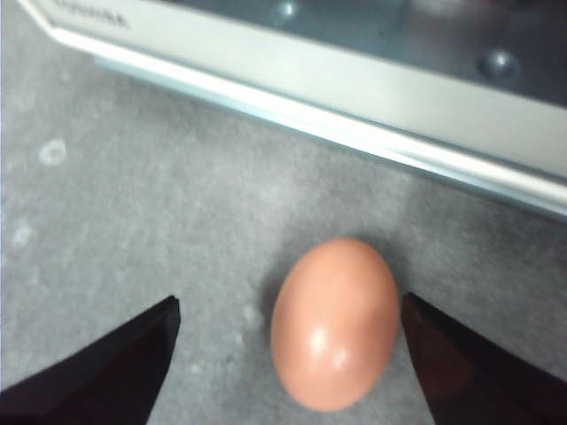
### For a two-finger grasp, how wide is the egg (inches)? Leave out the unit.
1.7

